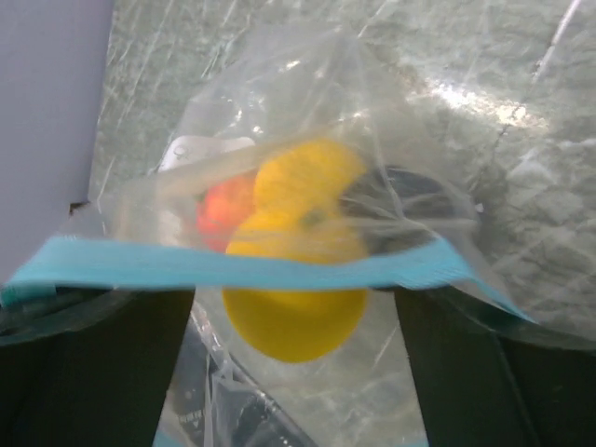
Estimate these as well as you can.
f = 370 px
Of the two, pixel 68,160 and the yellow lemon at 296,326, the farther is pixel 68,160.
The estimated depth of pixel 142,67 from the camera is 44.4 cm.
Of pixel 481,78 and pixel 164,303, nearest the camera position is pixel 164,303.
Comparing pixel 23,225 with pixel 89,297, the nearer to the camera is pixel 89,297.
The depth of pixel 508,44 is 21.1 cm.
